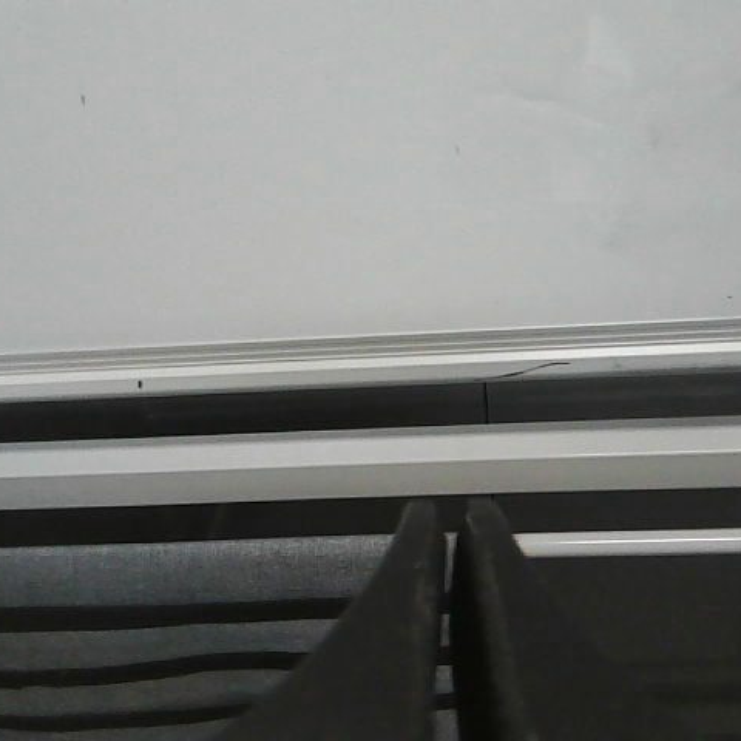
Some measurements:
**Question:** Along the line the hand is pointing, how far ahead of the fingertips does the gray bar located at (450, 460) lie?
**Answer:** I'd say 0.153 m.

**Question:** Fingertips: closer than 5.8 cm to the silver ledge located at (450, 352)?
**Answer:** no

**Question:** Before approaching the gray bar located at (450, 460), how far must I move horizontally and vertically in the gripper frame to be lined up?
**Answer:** In the end effector's frame, pointing the fingers straight at the gray bar located at (450, 460) calls for a shift of 0.002 m right and 0.070 m down.

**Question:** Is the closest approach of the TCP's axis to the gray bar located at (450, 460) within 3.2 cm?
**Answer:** no

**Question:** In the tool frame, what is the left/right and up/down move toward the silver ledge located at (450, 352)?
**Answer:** The gripper should go 0.002 m right and 0.023 m down.

